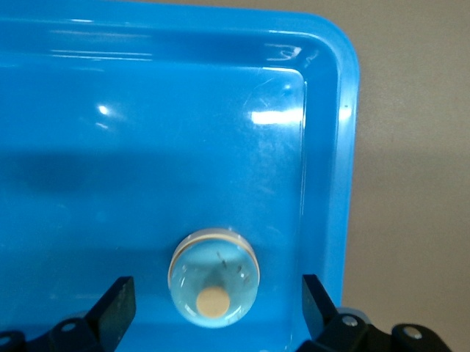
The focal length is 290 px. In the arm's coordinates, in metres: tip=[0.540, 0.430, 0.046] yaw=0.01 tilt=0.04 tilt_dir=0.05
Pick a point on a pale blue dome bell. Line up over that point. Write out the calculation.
Pale blue dome bell: at (214, 287)
Where the gripper would land: (218, 271)
Error right in the image ≈ -0.002 m
Error up in the image ≈ -0.008 m
Image right, in the arm's axes = (cos(yaw), sin(yaw)) = (cos(0.01), sin(0.01)) = (1.000, 0.010)
Image up, in the arm's axes = (-sin(yaw), cos(yaw)) = (-0.010, 1.000)
Move = error right × image right + error up × image up = -0.002 × (1.000, 0.010) + (-0.008) × (-0.010, 1.000) = (-0.002, -0.008) m
New position = tip + move = (0.540, 0.430) + (-0.002, -0.008) = (0.538, 0.422) m
Length of the move = √((-0.002)² + (-0.008)²) = 0.008 m
Already lined up (within 0.02 m)? 0.008 < 0.02, so yes
